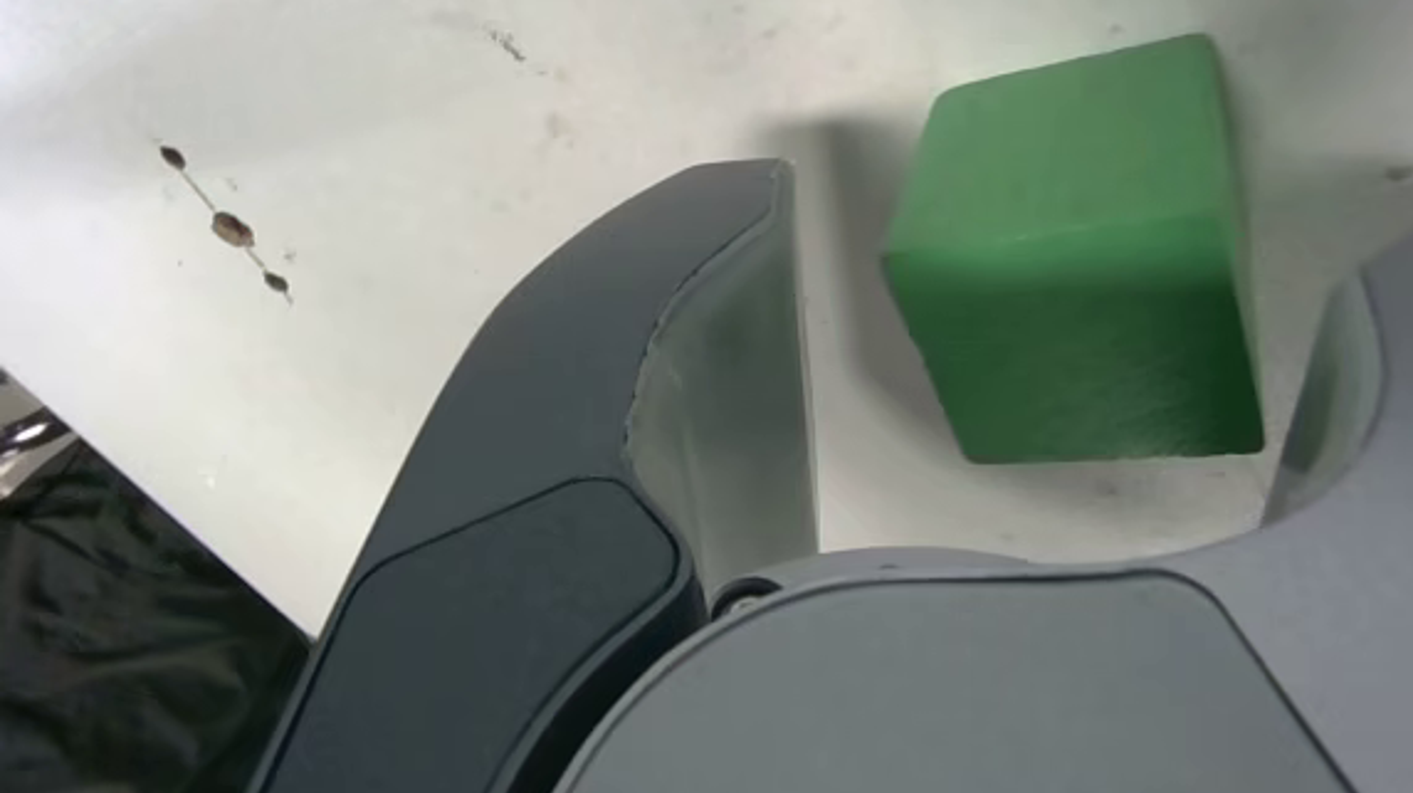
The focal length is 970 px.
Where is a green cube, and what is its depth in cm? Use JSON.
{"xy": [1063, 255], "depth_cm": 10.7}
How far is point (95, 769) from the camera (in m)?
0.577
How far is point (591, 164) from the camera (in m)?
0.176
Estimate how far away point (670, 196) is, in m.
0.110
